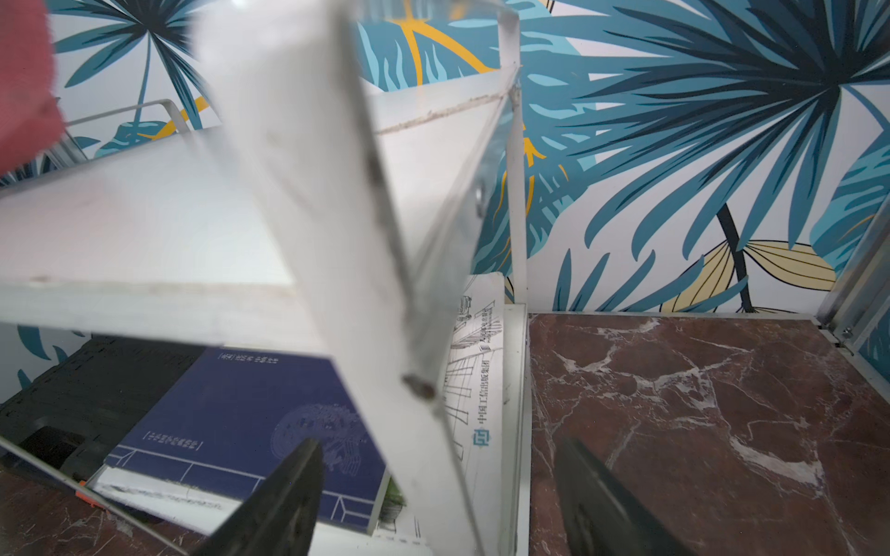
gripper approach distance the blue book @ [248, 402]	88 mm.
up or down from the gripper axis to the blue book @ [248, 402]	Down.
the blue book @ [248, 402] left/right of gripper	Left.
